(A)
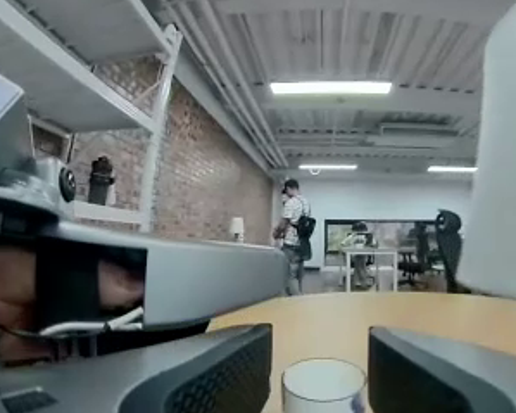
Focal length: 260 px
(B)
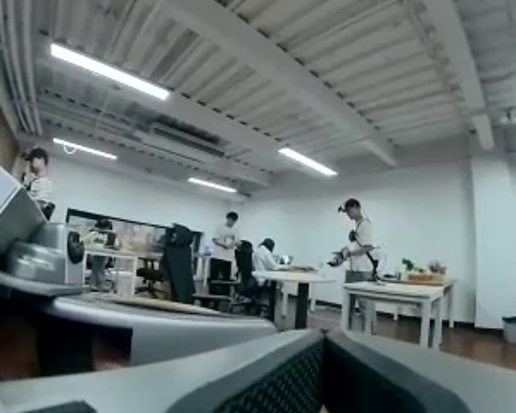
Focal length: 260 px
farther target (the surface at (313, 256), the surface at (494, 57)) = the surface at (313, 256)
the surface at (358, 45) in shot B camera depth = 2.09 m
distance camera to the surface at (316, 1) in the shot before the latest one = 1.59 m
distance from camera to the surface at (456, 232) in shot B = 3.04 m
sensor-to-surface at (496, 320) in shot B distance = 2.29 m
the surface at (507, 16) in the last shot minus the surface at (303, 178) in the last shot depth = -4.33 m
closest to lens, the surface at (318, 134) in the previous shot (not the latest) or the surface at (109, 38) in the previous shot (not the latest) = the surface at (109, 38) in the previous shot (not the latest)
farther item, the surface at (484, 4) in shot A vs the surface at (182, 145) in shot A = the surface at (182, 145) in shot A
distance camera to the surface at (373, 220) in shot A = 4.72 m
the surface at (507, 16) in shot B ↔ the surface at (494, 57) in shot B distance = 0.54 m
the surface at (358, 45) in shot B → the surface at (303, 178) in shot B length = 3.54 m
